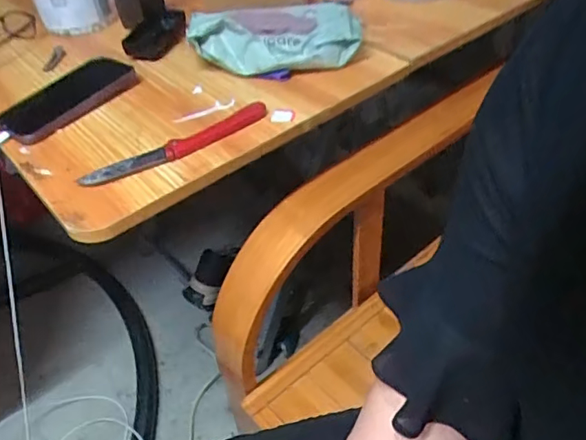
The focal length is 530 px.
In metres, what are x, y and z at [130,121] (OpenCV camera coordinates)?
(-0.180, -0.109, 0.583)

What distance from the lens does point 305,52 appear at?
24.21 inches

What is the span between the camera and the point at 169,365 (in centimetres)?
113.6

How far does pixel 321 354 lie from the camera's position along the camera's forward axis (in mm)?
695

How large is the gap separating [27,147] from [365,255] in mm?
430

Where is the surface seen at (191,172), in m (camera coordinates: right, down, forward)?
(-0.098, -0.046, 0.507)

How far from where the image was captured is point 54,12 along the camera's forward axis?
833 mm

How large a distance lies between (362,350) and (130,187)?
0.374 m

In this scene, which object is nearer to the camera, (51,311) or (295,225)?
(295,225)

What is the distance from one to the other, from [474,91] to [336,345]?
39.3 cm

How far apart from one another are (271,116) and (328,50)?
0.120 m

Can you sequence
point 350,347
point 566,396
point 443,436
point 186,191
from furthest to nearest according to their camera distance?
point 350,347 > point 186,191 > point 443,436 > point 566,396

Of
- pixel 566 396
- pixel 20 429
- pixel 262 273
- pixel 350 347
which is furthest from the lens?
pixel 20 429

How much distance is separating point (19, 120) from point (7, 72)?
156 millimetres

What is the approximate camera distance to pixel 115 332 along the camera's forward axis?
1.214m

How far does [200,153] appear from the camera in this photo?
0.517m

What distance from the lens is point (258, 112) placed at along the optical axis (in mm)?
561

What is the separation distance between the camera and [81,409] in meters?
1.051

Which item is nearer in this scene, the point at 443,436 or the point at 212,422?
the point at 443,436

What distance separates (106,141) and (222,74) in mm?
158

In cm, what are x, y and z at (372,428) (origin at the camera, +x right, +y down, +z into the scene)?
(5.5, 14.3, 36.4)

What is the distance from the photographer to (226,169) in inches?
20.36
